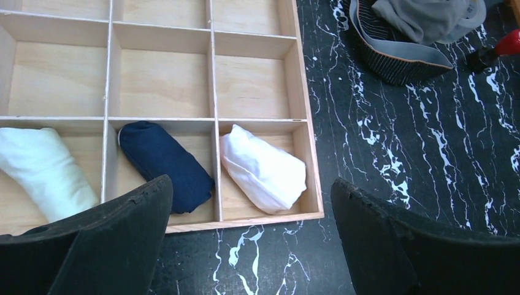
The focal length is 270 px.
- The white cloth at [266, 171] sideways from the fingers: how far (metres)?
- I'd say 0.015 metres right.
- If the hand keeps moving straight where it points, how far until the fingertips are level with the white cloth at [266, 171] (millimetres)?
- Estimated 85 millimetres.
